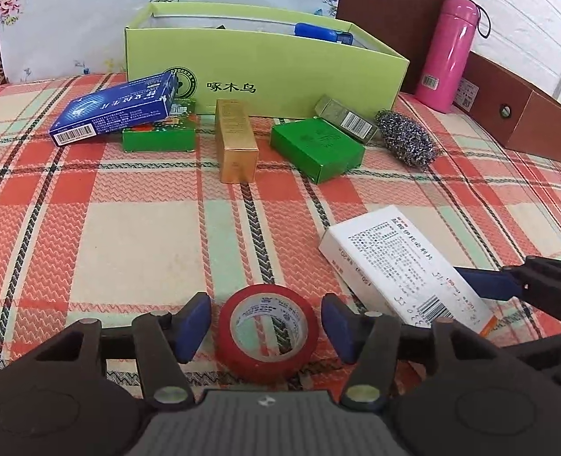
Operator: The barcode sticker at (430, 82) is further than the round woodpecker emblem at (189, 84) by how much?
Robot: roughly 159 mm
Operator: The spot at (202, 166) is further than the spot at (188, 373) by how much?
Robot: roughly 107 mm
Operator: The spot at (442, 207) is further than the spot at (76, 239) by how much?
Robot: roughly 103 mm
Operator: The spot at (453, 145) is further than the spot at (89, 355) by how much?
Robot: roughly 306 mm
